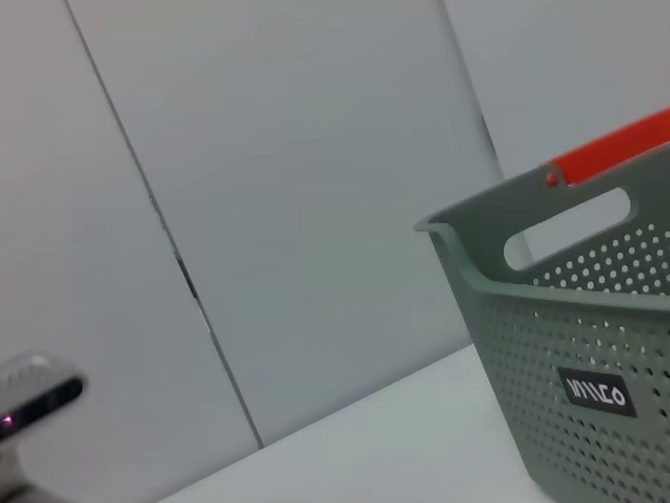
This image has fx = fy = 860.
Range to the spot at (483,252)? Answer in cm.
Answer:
59.8
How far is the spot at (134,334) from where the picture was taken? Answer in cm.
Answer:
86.5
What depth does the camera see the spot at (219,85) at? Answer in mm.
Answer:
873
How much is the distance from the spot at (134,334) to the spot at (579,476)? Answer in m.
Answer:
0.510
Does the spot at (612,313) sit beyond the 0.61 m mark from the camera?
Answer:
no
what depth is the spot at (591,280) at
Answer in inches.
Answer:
24.8
